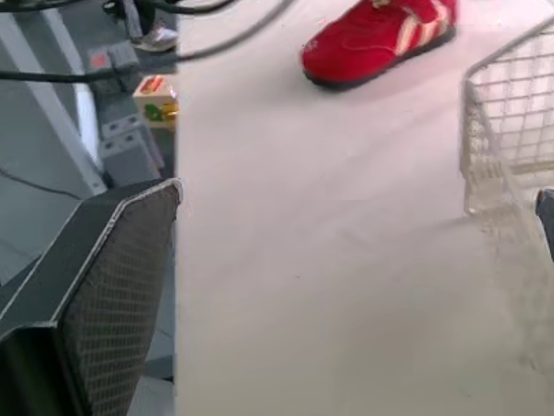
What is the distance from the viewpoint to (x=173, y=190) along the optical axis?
0.103 metres

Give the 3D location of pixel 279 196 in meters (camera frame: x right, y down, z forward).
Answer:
(0.001, -0.009, 0.403)

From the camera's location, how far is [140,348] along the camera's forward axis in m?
0.084

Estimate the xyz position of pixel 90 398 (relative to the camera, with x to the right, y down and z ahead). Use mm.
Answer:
(-23, 23, 69)

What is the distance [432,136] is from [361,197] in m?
0.083

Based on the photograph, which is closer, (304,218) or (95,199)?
(95,199)

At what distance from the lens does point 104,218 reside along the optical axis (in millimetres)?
77

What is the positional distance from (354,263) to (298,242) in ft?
0.143

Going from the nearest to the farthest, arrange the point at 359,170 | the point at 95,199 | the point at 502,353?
the point at 95,199
the point at 502,353
the point at 359,170

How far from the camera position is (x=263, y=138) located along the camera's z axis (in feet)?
1.488

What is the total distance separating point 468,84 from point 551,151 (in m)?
0.118

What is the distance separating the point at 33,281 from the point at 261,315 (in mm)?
276

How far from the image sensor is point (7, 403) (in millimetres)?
60

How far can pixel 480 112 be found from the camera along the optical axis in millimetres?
269

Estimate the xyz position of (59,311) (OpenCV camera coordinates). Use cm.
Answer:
(-2.4, 1.1, 6.3)

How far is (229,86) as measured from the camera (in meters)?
0.516

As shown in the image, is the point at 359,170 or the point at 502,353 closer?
the point at 502,353

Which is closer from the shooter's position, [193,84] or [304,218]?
[304,218]

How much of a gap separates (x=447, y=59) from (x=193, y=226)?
0.273m

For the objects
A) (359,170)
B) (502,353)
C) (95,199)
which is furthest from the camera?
(359,170)

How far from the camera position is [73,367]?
0.213 feet

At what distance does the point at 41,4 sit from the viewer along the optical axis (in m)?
0.314

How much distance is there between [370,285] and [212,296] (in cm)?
10.2
